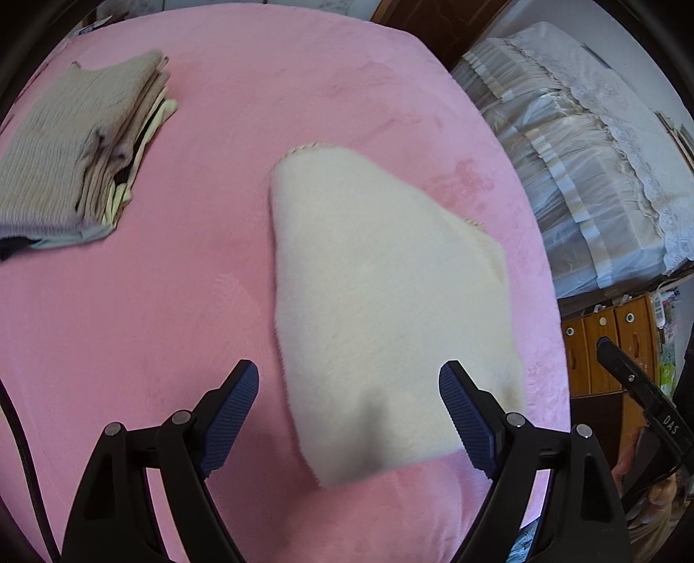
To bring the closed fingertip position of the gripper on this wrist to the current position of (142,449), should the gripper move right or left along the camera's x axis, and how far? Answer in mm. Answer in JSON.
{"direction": "left", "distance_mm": 63}

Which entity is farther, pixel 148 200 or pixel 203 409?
pixel 148 200

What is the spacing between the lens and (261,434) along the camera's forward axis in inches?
8.23

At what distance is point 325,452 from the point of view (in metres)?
0.19

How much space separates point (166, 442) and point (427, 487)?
283mm

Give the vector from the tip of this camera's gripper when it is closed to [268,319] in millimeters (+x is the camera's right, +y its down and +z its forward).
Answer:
(-70, -10, 111)

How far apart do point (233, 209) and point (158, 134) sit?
0.20 meters

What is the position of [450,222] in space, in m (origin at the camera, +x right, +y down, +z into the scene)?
(0.139, -0.092, 0.326)

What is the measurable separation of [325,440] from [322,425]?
0.01m

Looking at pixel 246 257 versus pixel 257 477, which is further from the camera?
pixel 246 257

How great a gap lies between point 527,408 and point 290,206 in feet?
1.42

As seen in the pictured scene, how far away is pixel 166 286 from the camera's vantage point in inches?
8.43

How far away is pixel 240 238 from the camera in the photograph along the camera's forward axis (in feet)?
0.83

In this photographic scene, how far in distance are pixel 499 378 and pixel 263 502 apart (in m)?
0.30

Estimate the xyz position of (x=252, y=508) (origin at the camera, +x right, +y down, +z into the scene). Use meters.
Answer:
(-0.088, 0.205, 0.180)

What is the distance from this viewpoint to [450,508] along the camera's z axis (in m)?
0.23

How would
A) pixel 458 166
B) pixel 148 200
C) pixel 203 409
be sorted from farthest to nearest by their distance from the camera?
pixel 458 166 > pixel 148 200 > pixel 203 409

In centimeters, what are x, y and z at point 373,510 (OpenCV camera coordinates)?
(3.0, 22.6, 20.8)

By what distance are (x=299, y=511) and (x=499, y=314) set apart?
333 millimetres

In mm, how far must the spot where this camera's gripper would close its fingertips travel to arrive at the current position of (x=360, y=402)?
94

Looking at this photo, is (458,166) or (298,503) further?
(458,166)

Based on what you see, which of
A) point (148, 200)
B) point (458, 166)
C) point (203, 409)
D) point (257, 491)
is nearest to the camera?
point (203, 409)

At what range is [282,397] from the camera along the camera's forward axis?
0.22 meters

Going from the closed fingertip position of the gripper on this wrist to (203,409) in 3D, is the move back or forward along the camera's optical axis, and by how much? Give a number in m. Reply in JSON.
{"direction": "back", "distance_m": 0.057}

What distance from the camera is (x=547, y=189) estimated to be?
0.75 m

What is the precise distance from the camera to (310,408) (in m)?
0.21

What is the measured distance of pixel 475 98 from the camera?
40.48 inches
